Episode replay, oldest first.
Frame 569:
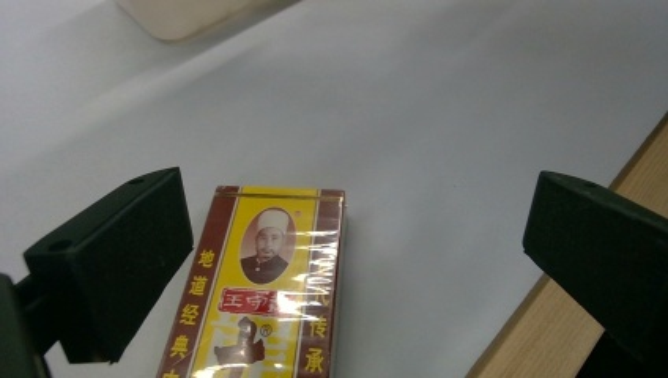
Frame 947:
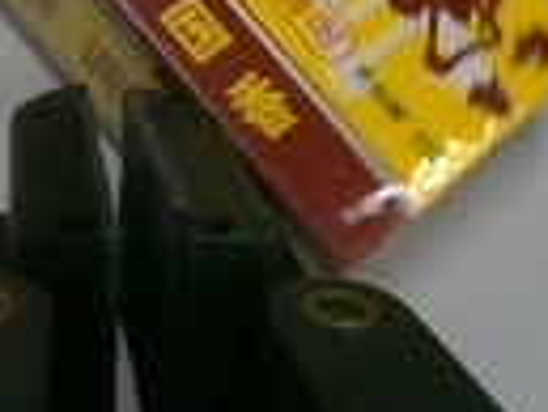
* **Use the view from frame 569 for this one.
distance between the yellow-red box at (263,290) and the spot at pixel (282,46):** 18.8 cm
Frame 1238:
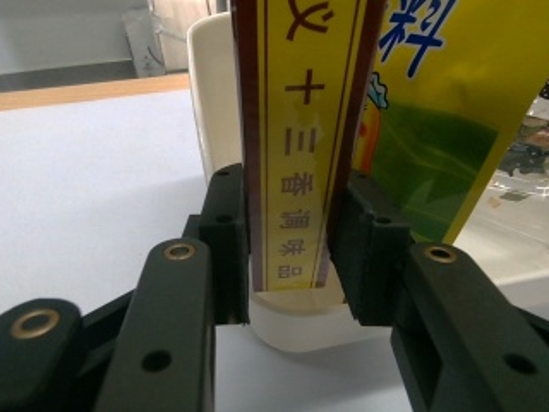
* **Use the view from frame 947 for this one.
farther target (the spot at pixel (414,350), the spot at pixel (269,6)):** The spot at pixel (269,6)
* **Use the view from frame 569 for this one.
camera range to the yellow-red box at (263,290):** 12.7 cm
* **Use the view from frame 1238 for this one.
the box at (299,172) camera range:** 8.5 cm
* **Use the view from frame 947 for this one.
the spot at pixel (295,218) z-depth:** 9.5 cm
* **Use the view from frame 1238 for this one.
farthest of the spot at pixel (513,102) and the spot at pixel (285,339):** The spot at pixel (285,339)
